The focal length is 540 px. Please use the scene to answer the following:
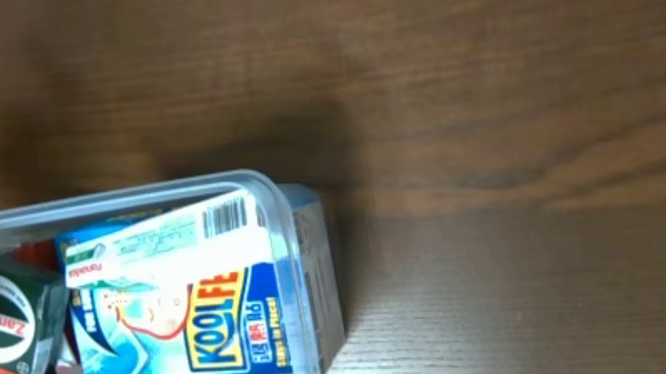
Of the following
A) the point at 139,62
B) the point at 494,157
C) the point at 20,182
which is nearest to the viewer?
the point at 494,157

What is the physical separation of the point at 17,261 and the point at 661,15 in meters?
0.392

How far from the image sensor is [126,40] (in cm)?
36.5

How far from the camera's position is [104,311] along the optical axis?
0.347 metres

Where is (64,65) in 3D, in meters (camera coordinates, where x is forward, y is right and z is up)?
(0.380, -0.181, 0.081)

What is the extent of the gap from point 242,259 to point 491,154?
0.491 ft

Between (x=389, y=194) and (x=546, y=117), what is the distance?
0.098 meters

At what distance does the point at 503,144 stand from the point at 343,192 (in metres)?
0.098

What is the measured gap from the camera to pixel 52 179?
39.0 centimetres

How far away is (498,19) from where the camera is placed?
0.300 meters

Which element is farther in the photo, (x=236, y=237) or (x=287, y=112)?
(x=287, y=112)

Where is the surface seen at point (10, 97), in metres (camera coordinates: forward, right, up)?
(0.394, -0.226, 0.062)

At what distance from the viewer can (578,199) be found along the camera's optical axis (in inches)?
11.56

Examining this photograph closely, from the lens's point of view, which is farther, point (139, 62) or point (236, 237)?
point (139, 62)

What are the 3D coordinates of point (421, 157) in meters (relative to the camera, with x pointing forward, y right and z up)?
(0.316, 0.052, 0.017)

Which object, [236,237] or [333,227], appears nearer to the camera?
[236,237]

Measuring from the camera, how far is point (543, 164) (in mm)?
298

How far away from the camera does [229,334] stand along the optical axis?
12.57 inches

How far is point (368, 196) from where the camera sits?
327 mm

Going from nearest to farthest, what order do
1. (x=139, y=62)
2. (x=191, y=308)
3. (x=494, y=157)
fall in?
(x=494, y=157) → (x=191, y=308) → (x=139, y=62)

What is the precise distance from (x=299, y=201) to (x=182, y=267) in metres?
0.070

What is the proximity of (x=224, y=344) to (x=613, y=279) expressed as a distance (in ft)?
0.745

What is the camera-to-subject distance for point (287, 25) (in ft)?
1.096
